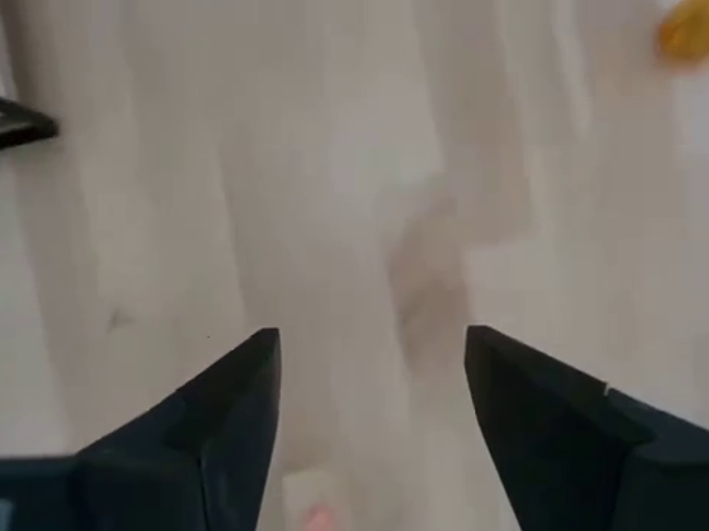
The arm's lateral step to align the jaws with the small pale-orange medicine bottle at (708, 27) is 7.4 inches right.
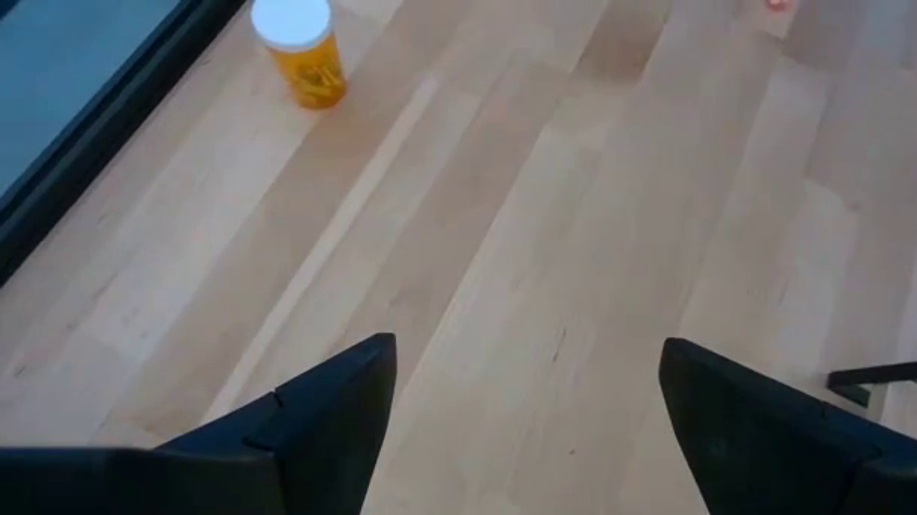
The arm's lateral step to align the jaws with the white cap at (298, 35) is 4.7 inches left.
